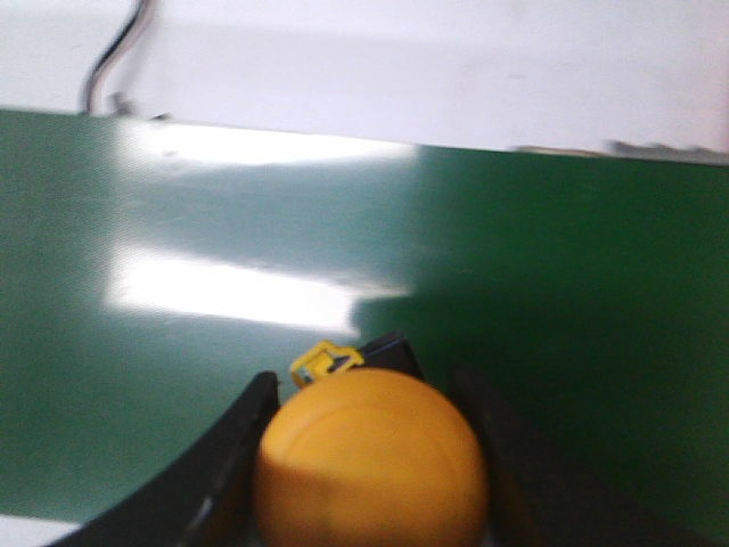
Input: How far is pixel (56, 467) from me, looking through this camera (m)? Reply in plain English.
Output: About 0.205 m.
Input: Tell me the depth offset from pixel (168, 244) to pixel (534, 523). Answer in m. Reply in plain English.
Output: About -0.144 m.
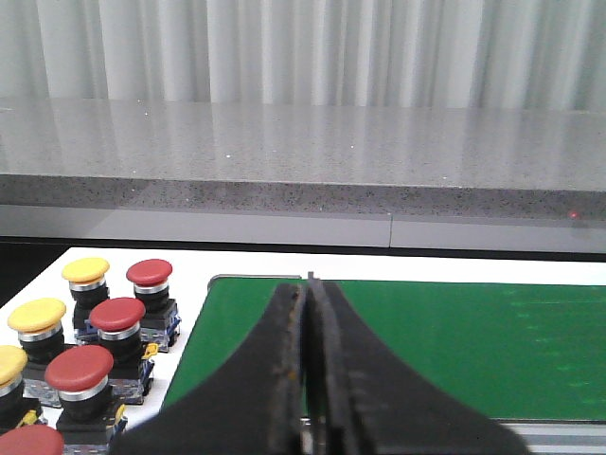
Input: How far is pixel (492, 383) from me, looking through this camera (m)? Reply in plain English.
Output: About 0.284 m.
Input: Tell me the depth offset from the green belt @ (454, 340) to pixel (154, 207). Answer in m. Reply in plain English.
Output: About 0.270 m.
